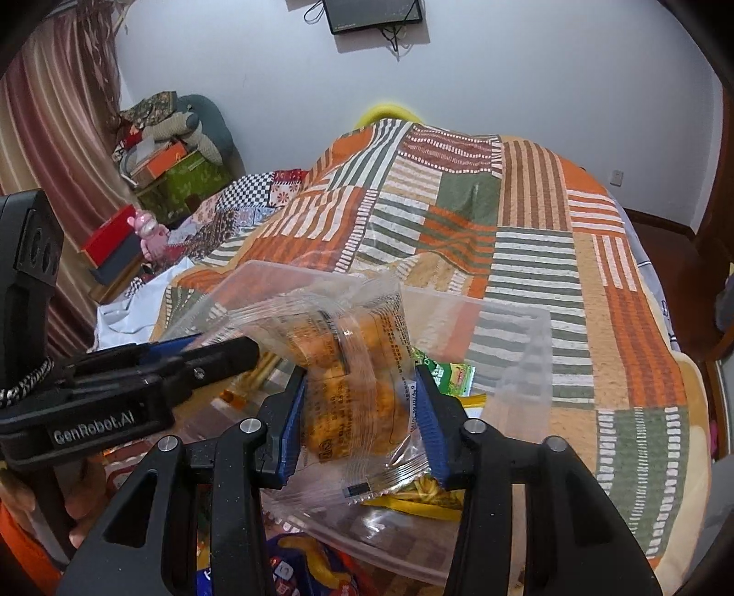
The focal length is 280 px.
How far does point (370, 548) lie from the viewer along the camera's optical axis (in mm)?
121

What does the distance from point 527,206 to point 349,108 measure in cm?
113.6

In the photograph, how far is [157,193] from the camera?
114.7 centimetres

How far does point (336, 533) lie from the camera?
0.129 m

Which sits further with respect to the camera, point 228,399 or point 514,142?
point 514,142

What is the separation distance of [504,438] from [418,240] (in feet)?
1.152

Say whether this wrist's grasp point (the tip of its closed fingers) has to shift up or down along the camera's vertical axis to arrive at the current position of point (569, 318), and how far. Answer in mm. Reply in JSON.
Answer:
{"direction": "up", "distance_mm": 22}

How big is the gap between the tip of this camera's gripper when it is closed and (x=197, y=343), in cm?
9.8

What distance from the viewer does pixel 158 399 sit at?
77 mm

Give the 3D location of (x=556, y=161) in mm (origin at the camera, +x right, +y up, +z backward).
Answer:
(376, 274, -392)

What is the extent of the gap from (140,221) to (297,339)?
101.9 centimetres

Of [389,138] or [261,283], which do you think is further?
[389,138]

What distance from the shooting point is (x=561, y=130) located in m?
0.909

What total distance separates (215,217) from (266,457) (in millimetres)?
1009

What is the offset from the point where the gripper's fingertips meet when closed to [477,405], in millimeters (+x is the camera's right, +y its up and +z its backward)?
(70, -24, -23)

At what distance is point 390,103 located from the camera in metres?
1.080

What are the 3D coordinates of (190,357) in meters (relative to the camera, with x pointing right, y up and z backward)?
(-0.073, -0.023, -0.107)

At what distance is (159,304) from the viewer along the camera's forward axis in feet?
1.842

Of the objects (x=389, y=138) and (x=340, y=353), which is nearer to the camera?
(x=340, y=353)

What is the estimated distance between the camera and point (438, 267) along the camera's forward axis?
1.112 feet

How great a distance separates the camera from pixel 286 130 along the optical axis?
50.21 inches

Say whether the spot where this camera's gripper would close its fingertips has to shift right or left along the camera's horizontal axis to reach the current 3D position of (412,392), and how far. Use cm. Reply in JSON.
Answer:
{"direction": "right", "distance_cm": 2.1}

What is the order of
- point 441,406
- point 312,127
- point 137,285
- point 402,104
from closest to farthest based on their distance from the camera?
point 441,406 → point 137,285 → point 402,104 → point 312,127

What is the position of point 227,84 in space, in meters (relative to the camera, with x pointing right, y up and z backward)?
(-0.715, 1.198, -1.070)

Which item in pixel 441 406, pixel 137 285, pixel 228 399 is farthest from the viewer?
pixel 137 285

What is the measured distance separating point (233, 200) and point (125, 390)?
96.0 centimetres

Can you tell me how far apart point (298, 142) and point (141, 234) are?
0.952m
